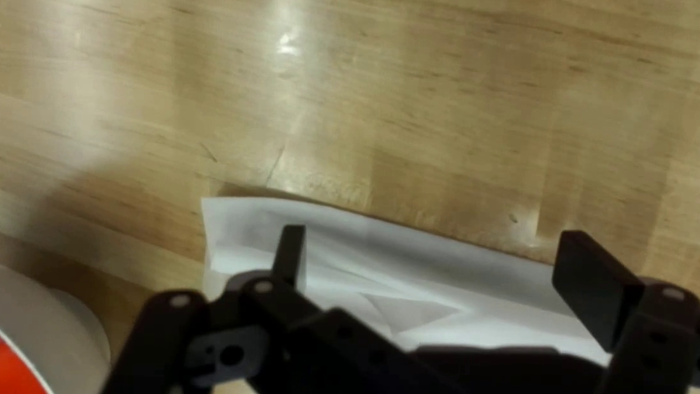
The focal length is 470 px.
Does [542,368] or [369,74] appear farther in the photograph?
[369,74]

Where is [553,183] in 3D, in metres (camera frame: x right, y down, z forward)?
(0.076, -0.005, 0.174)

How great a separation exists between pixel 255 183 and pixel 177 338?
11.8 cm

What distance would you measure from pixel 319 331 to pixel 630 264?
140mm

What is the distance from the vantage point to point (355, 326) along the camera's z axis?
3.68 inches

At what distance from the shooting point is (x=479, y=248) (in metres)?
0.19

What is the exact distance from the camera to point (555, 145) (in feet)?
0.56

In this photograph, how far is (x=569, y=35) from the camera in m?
0.16

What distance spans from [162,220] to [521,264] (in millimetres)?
164

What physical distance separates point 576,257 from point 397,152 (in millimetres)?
75

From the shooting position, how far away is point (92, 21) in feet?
0.67

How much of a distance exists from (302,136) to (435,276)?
0.08m

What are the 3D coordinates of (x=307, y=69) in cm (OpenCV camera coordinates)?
(-1.7, -5.1, 18.6)

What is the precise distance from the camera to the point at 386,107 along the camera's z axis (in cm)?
18.2

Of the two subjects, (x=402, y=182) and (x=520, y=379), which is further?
(x=402, y=182)

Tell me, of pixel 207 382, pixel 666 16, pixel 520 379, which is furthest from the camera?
pixel 666 16

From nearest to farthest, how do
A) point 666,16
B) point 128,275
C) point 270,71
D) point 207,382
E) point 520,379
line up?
point 520,379, point 207,382, point 666,16, point 270,71, point 128,275

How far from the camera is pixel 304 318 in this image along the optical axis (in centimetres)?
9.9

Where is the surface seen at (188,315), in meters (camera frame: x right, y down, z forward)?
(-0.035, 0.026, 0.101)

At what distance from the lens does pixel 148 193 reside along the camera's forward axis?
0.22 metres

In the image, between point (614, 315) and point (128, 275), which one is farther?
point (128, 275)

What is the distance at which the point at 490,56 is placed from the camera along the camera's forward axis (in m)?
0.17

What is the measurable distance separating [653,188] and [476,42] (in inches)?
3.20
